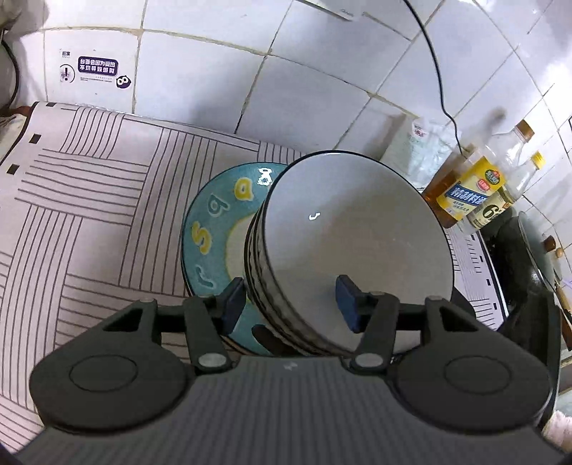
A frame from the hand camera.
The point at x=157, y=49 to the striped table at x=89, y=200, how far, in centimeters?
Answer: It comes to 19.4 centimeters.
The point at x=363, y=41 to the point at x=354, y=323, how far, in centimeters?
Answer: It comes to 33.1 centimeters.
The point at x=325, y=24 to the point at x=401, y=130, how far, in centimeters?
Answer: It comes to 19.6 centimeters.
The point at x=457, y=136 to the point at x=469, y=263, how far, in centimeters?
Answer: It comes to 25.0 centimeters.
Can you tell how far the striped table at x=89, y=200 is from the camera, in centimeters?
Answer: Looks like 21.0 centimeters.
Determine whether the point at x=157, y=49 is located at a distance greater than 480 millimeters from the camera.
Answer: no
